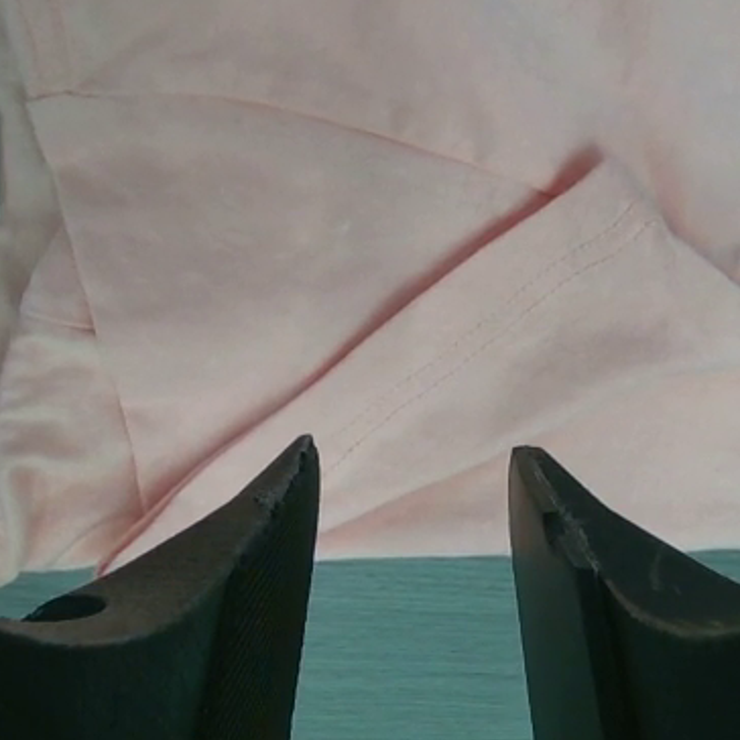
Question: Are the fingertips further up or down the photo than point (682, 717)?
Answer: In the photo, the fingertips appear further up.

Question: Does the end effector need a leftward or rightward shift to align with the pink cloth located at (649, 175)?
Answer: Going by the photo, right.

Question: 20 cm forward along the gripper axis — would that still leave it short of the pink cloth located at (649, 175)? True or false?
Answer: false

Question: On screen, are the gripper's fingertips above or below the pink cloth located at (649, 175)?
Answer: In the photo, the gripper's fingertips are below the pink cloth located at (649, 175).

